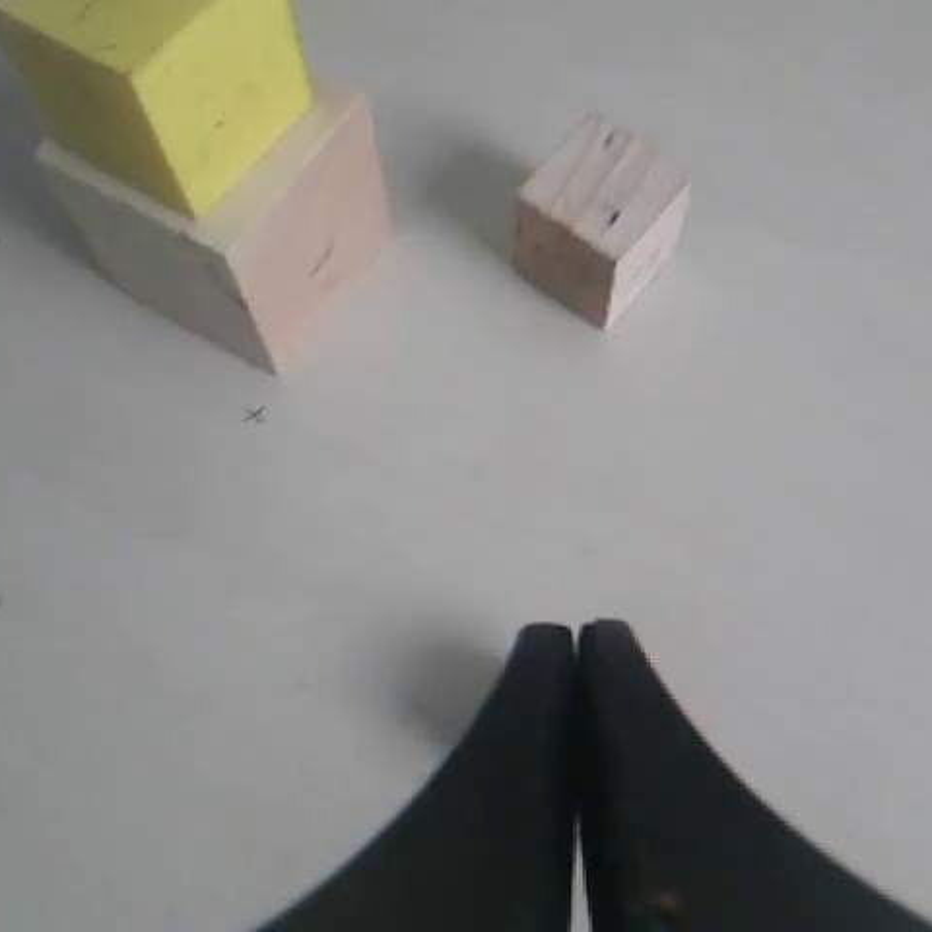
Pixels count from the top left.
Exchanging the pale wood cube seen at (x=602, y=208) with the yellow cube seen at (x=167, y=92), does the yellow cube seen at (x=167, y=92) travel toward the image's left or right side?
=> right
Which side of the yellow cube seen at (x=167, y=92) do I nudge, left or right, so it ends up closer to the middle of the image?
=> left
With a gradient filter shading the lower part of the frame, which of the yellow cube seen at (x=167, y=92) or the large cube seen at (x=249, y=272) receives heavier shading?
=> the large cube
